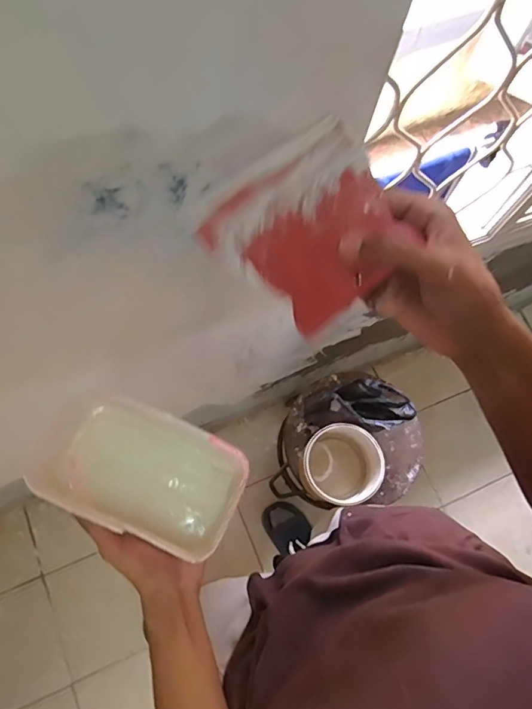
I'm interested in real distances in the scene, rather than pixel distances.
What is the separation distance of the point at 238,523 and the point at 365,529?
3.284ft

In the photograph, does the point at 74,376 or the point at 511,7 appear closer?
the point at 74,376

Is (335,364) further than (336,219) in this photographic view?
Yes

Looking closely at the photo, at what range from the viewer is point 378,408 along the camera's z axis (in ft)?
3.321

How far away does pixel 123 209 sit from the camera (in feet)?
1.421

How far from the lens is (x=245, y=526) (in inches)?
57.13

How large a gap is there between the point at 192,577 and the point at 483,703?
10.97 inches

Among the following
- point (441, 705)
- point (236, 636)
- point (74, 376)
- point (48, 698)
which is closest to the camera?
point (441, 705)

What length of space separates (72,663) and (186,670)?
1200 millimetres

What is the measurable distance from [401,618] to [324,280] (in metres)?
0.276

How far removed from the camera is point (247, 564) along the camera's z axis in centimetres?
142.2

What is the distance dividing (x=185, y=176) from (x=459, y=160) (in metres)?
0.973

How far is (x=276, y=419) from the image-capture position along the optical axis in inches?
60.12

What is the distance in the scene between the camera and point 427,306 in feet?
1.047

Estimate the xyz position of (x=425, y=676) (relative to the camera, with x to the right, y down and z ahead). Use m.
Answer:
(0.104, 0.209, 0.307)

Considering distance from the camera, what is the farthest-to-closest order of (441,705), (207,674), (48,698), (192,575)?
1. (48,698)
2. (192,575)
3. (207,674)
4. (441,705)

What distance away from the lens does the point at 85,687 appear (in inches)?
52.31

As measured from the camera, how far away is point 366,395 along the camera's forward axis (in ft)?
3.329

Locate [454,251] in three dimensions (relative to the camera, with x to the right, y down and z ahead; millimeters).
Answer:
(114, -63, 287)

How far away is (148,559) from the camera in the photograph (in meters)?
0.452

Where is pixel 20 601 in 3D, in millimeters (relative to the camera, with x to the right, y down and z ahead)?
(-710, 715, 1368)

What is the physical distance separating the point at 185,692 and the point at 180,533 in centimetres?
12.8

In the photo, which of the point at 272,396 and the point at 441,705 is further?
the point at 272,396
